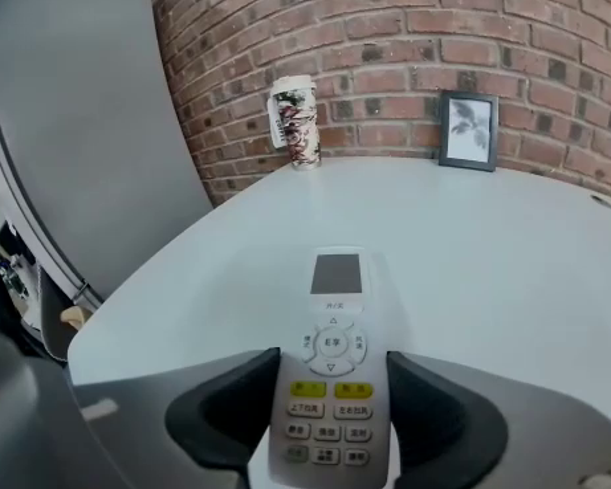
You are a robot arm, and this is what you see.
Prompt: How far back from the lens is the spot at column 155, row 294?
Response: about 19.0 cm

Prompt: How far back from the lens is the white remote control at column 333, row 359?
Response: about 8.7 cm

Prompt: How far back from the lens is the spot at column 392, row 90?
Response: about 32.3 cm

Prompt: How far back from the lens is the spot at column 329, row 216?
Response: about 23.6 cm

Prompt: How far back from the lens is the spot at column 150, row 190?
Response: about 51.7 cm

Prompt: How far back from the lens is the spot at column 496, row 357?
Response: about 7.5 cm

Prompt: Along the viewing direction, how far away is the spot at column 346, row 98?
Response: about 37.6 cm

Prompt: Calculate the distance from the spot at column 346, row 98 to the white remote control at column 333, row 359.
Response: about 47.5 cm

